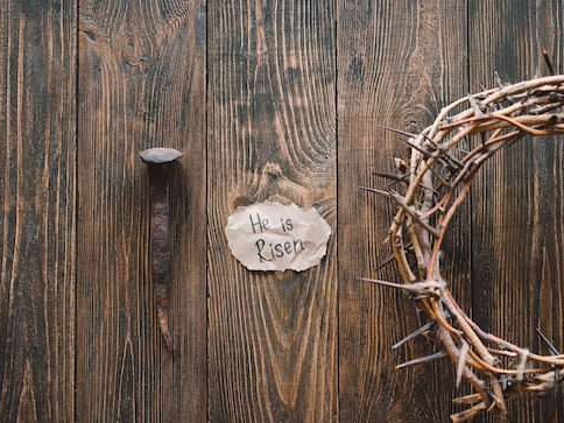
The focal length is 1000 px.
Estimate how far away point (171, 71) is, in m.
0.720
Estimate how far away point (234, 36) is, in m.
0.720
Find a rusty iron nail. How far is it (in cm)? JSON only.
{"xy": [161, 228], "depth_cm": 70.4}
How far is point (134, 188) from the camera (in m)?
0.719
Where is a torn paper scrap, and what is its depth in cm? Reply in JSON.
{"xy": [277, 237], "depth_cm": 71.1}
